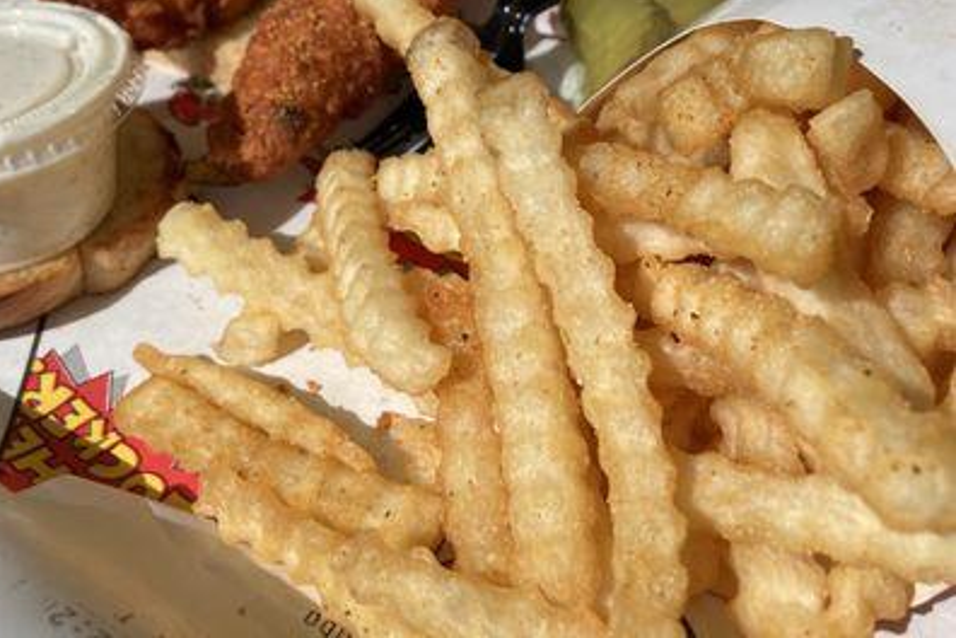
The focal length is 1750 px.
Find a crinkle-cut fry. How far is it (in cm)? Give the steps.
Position in the image: (513, 339)
Edges: (435, 25), (580, 605)
Apparent span = sqrt((580 - 435)^2 + (605 - 25)^2) = 598 px
Physical span: about 9.5 cm
Depth = focal length * physical span / apparent span = 1750 * 9.5 / 598 = 27.8 cm
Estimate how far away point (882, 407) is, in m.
0.254
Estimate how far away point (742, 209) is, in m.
0.272
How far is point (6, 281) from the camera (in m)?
0.350
